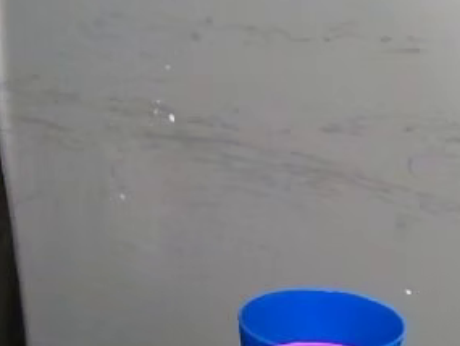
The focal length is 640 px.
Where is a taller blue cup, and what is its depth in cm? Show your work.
Location: (284, 317)
Edges: (239, 320), (405, 331)
Size in the image = sqrt((405 - 239)**2 + (331 - 320)**2) = 166 px
True size ~ 6.3 cm
Depth = focal length * true size / size in the image = 640 * 6.3 / 166 = 24.3 cm
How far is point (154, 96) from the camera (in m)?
0.793
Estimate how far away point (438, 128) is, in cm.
60.1
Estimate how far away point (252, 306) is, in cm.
25.4
